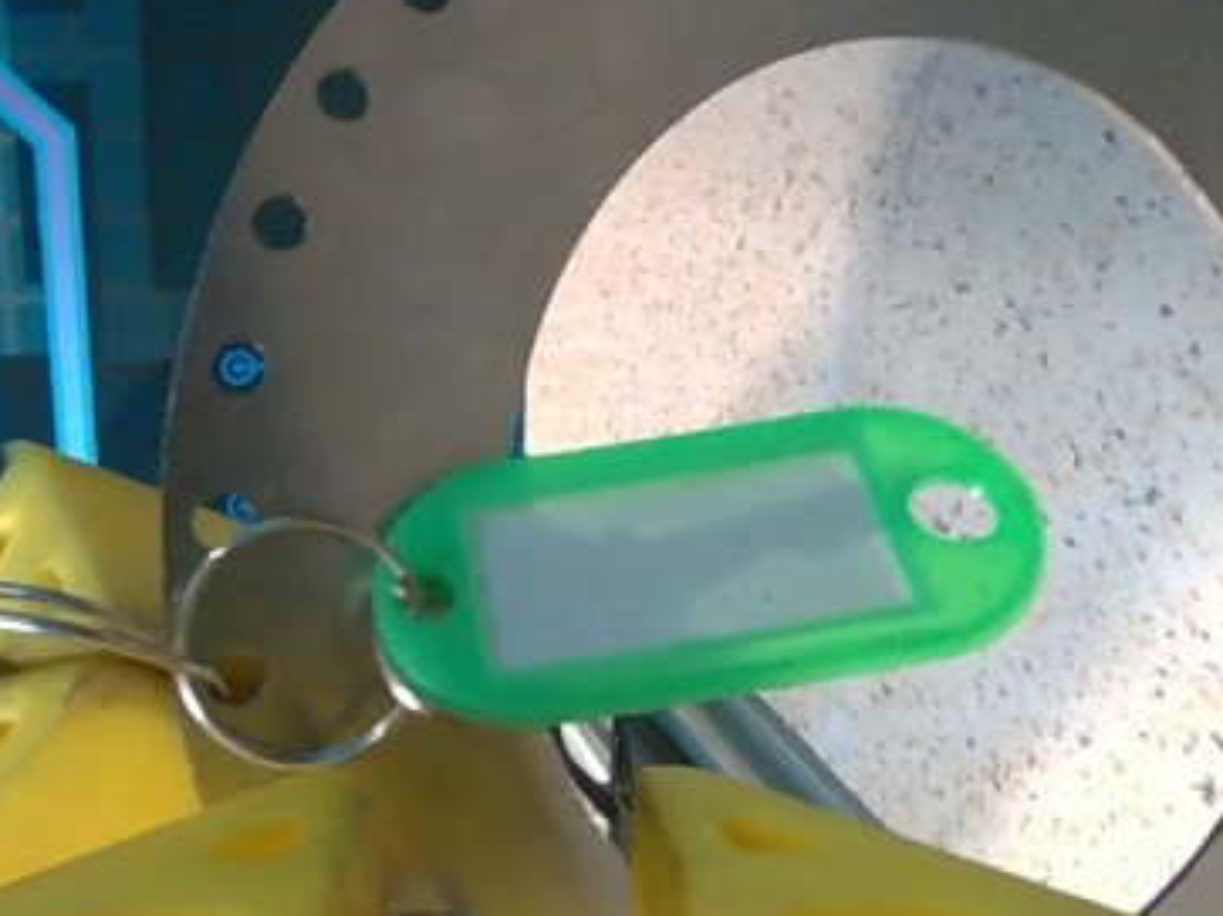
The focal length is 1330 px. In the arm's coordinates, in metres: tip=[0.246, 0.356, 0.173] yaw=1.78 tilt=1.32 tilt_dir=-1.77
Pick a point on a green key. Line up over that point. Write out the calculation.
Green key: at (701, 572)
Going straight down, the gripper lands: right of the picture
Error right in the picture ≈ 0.000 m
Error up in the picture ≈ 0.017 m
Picture right, in the arm's axes = (cos(yaw), sin(yaw)) = (cos(1.78), sin(1.78)) = (-0.208, 0.978)
Picture up, in the arm's axes = (-sin(yaw), cos(yaw)) = (-0.978, -0.208)
Move = error right × picture right + error up × picture up = 0.000 × (-0.208, 0.978) + 0.017 × (-0.978, -0.208) = (-0.017, -0.004) m
New position = tip + move = (0.246, 0.356) + (-0.017, -0.004) = (0.229, 0.352) m
Length of the move = √((-0.017)² + (-0.004)²) = 0.017 m
Lined up before moving (within 0.02 m)? 0.017 < 0.02, so yes
